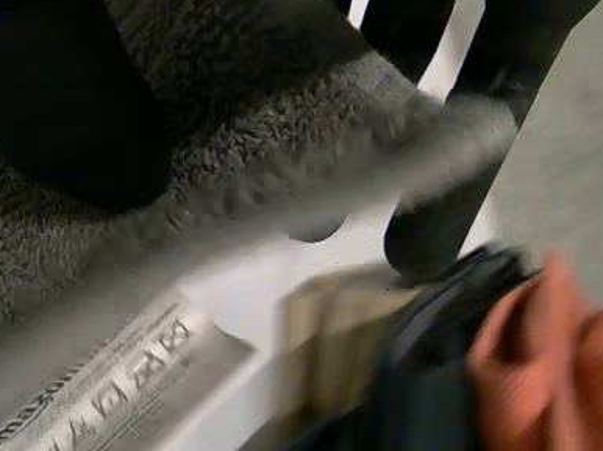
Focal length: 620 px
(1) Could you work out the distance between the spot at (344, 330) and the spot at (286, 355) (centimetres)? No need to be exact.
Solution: 3 cm
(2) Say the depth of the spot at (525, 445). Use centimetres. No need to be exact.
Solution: 20 cm
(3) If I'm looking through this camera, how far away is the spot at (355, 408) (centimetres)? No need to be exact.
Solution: 25 cm
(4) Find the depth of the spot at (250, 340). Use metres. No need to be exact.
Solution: 0.27 m
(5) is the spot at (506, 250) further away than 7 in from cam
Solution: yes
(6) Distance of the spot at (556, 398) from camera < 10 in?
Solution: yes
